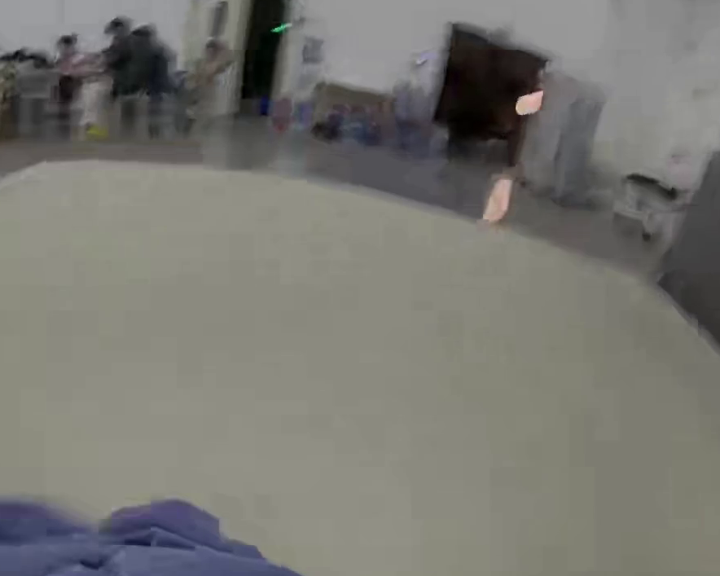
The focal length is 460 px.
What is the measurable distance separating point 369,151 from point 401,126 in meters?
0.612

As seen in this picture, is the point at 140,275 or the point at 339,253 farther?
the point at 339,253

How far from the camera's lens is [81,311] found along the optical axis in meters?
0.486

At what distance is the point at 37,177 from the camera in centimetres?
99.7

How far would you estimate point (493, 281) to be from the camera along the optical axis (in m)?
0.892

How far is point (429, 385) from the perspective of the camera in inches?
20.19

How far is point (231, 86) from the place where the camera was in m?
6.397

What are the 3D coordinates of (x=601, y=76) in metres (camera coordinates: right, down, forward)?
(3.994, -3.620, 6.709)

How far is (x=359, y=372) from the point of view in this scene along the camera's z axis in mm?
502

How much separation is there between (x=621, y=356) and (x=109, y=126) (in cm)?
475.6

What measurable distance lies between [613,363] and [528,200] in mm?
5457

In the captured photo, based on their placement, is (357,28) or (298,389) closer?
(298,389)

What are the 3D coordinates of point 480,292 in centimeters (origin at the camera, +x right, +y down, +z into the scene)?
(21.0, 0.2, 81.2)

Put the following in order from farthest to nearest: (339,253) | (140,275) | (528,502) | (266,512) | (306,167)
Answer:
(306,167) → (339,253) → (140,275) → (528,502) → (266,512)

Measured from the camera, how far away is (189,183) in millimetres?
1047

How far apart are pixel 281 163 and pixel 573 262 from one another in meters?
3.340

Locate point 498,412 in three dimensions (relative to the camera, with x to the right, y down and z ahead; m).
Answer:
(0.161, 0.132, 0.503)

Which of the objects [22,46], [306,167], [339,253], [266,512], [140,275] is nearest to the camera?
[266,512]

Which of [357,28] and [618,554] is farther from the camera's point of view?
[357,28]

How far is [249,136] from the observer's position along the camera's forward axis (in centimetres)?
527.2

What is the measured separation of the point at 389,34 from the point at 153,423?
700.5cm

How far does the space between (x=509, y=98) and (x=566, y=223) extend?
2930 millimetres

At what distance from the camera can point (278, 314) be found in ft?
1.882
